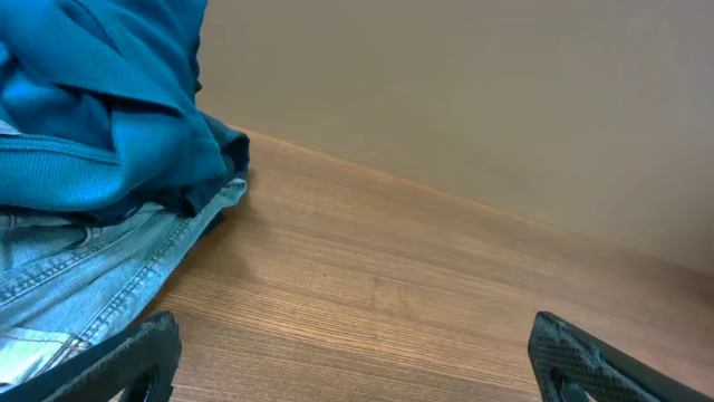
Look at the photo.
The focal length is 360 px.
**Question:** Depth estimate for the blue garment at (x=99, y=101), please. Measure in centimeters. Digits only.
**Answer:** 20.2

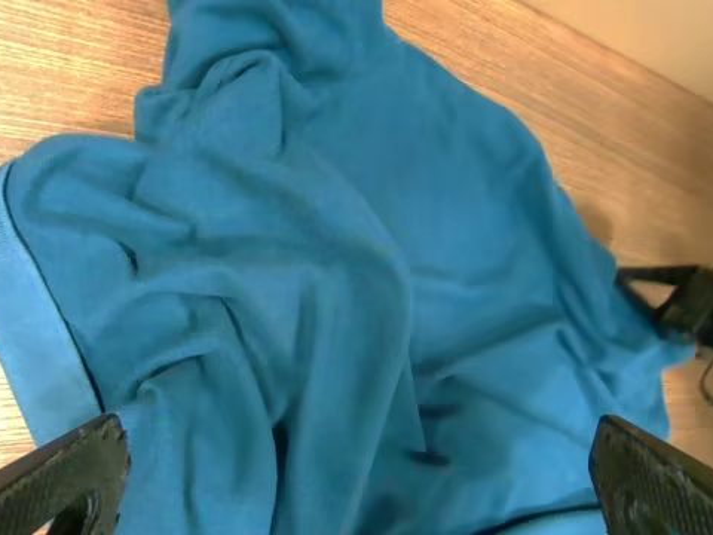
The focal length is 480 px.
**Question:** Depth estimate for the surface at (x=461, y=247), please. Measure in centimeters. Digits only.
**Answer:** 39.8

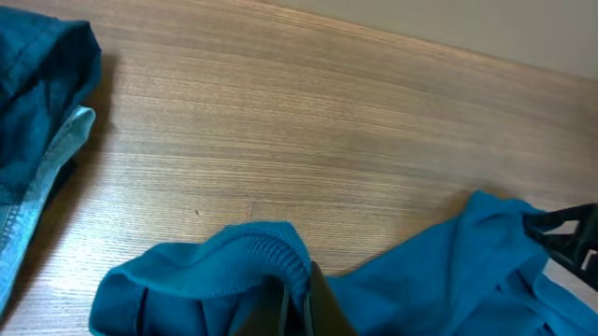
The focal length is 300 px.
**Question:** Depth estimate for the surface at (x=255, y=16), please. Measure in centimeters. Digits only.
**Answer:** 40.6

